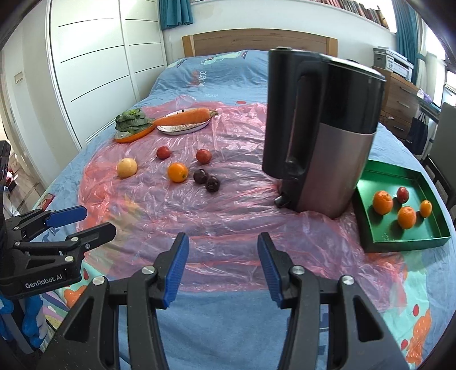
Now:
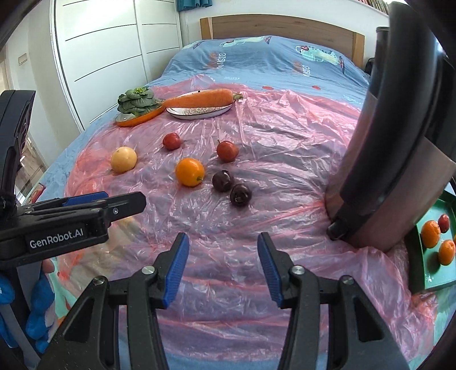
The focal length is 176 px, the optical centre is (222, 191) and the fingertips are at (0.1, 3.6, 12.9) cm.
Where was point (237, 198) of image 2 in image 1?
[209, 186]
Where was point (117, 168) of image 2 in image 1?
[123, 174]
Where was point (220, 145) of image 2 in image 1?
[198, 153]
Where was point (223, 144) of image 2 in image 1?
[200, 152]
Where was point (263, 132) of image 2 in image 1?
[231, 140]
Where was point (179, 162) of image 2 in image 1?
[170, 167]
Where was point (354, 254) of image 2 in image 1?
[297, 216]
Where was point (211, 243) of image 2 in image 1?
[193, 215]
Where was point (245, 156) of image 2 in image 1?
[217, 159]
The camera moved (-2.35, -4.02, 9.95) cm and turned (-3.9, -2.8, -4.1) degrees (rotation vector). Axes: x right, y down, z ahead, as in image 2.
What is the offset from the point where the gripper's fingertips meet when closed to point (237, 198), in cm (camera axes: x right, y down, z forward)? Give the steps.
In image 1: (209, 186)
Lens distortion: small
With the camera's turn undone = (209, 186) rotated by (3.9, 2.8, 4.1) degrees = (218, 173)
Shift in y = 173 - 198 = -25 px
Pixels from centre = 173 - 191 = -18 px
Depth = (focal length × move down - pixels from centre × move ahead) / shift = (176 × (-4.02) - (-18) × 9.95) / (-25) = (-707.52 - (-179.1)) / (-25) = -528.42 / (-25) = 21.1 cm
Right of the camera ≈ 1.8 cm
Down from the camera ≈ 1.0 cm
Offset = (right, down, depth) - fingertips = (1.8, 1.0, 21.1) - (0.1, 3.6, 12.9) = (1.7, -2.6, 8.2) cm
If I closed now, would that point be between the fingertips? no
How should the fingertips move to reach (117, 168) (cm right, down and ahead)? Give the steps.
In image 1: (123, 174)
Lens distortion: too large to triangulate
Depth by eye ≈ 27.6 cm
Right of the camera ≈ -19.0 cm
Down from the camera ≈ -4.0 cm
Offset = (right, down, depth) - fingertips = (-19.0, -4.0, 27.6) - (0.1, 3.6, 12.9) = (-19.1, -7.6, 14.7) cm
If I closed now, would that point be between the fingertips? no
